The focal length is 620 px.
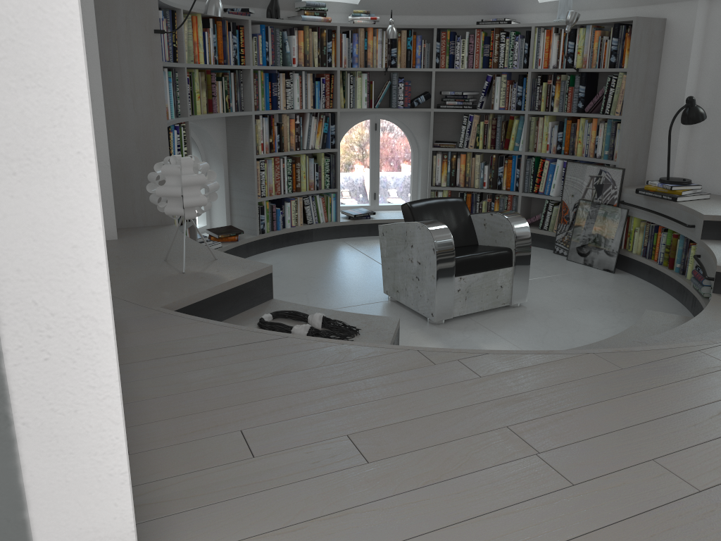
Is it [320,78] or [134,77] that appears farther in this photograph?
[320,78]

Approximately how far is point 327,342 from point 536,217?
4342mm

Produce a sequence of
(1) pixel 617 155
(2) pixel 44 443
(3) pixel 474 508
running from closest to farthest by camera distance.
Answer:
(2) pixel 44 443
(3) pixel 474 508
(1) pixel 617 155

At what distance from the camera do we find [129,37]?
350 centimetres

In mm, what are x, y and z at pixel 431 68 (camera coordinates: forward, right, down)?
(6014, 689, -1763)

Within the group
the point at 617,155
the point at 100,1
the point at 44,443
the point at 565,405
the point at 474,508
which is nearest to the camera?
the point at 44,443

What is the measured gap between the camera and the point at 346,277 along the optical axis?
508cm

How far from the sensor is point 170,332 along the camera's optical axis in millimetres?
2231

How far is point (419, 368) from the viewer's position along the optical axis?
1965mm

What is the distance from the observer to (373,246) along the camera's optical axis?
6.04 m

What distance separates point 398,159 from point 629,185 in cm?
2830

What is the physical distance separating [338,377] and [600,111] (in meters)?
4.36

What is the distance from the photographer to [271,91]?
222 inches

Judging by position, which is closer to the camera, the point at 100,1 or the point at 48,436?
the point at 48,436

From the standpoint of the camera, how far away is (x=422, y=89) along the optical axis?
6.37 meters

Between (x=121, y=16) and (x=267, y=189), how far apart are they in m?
2.46

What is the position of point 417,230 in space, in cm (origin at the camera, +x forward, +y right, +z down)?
(412, 38, -14)

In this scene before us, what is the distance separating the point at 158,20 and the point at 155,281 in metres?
1.64

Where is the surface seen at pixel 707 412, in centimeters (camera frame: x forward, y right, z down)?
(172, 96, 44)

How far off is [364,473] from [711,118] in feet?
15.6

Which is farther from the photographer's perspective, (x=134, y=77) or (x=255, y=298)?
(x=134, y=77)

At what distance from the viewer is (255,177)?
5.56 metres

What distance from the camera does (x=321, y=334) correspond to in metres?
2.59
